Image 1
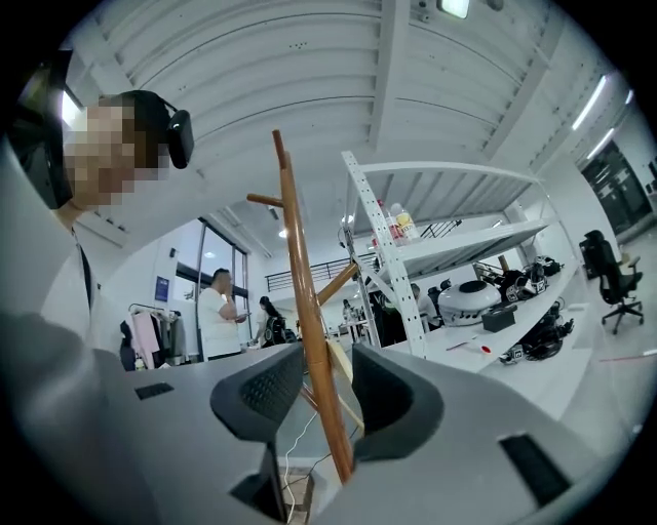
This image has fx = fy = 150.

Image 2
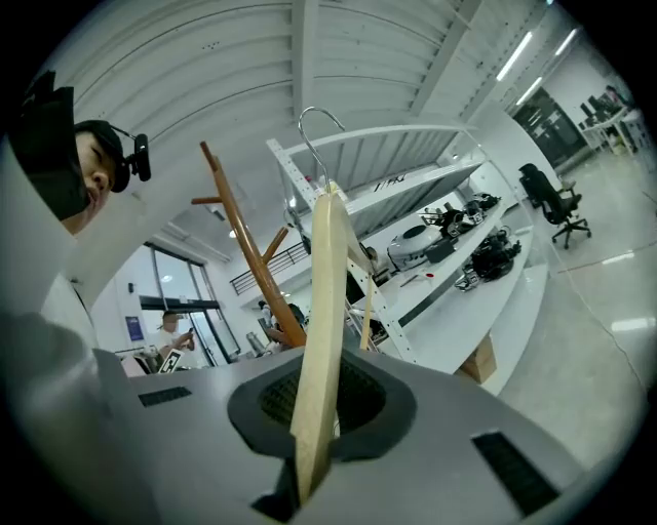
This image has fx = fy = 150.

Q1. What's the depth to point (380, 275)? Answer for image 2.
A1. 230 centimetres

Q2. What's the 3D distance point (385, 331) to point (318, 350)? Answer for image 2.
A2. 212 centimetres

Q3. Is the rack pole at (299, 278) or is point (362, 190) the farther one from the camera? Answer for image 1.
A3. point (362, 190)

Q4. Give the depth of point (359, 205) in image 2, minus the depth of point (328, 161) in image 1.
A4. -95 centimetres

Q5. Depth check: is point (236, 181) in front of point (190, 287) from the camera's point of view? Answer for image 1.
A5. yes

